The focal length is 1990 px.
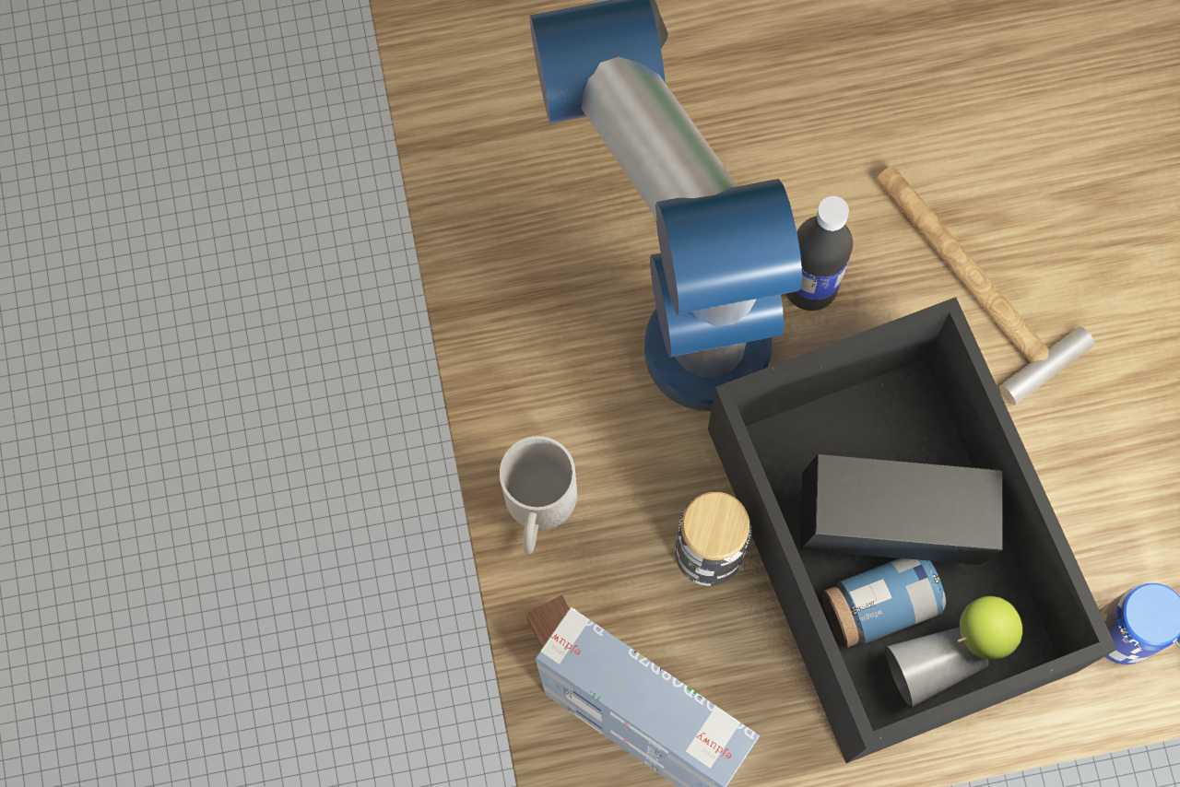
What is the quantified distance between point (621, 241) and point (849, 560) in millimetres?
430

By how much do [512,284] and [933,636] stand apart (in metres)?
0.591

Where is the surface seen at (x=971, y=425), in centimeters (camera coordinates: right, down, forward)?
(39.6, 3.3, 206.8)

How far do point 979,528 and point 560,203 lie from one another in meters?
0.592

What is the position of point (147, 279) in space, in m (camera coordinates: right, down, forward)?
(-0.689, -0.177, 3.103)

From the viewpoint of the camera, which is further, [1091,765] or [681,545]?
[1091,765]

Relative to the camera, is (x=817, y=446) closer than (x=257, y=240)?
Yes

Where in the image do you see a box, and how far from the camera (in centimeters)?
(641, 706), 178.1 centimeters

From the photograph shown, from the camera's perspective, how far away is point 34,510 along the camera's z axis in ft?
9.868

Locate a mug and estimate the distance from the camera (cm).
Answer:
(538, 486), 212.0 cm

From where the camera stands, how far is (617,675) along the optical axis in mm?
1789

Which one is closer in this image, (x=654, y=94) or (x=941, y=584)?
(x=654, y=94)

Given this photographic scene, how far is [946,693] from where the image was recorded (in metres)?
2.058

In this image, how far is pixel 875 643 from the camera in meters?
2.073

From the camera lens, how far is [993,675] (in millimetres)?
2062

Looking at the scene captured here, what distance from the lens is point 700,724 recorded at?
5.828 feet

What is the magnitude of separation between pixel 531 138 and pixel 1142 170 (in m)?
0.681

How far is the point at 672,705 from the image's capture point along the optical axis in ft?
5.844

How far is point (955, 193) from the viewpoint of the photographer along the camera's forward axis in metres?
2.206
